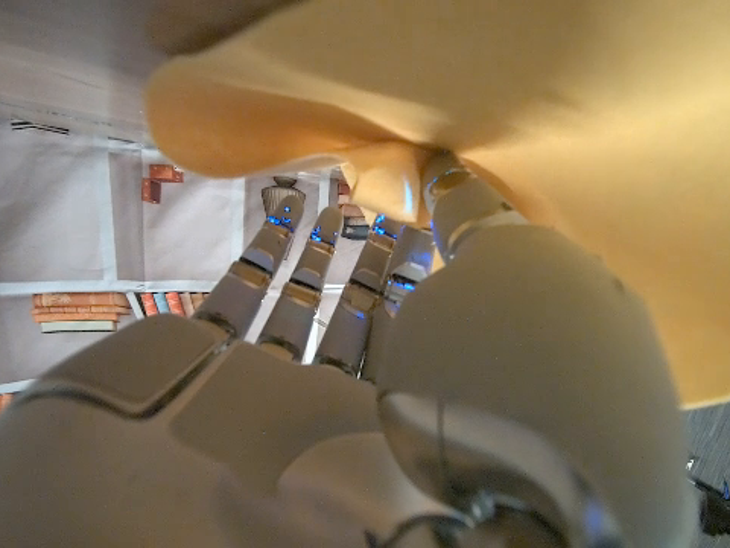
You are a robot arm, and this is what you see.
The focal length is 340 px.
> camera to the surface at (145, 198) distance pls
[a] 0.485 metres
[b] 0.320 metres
a
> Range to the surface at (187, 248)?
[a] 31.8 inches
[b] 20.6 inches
b
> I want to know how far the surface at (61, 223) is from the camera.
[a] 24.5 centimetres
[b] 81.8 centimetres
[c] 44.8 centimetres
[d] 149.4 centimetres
c
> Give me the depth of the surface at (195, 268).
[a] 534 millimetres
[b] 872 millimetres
a
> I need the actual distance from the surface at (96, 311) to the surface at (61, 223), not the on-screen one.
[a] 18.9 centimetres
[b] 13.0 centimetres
b
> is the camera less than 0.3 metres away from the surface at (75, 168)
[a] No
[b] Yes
a
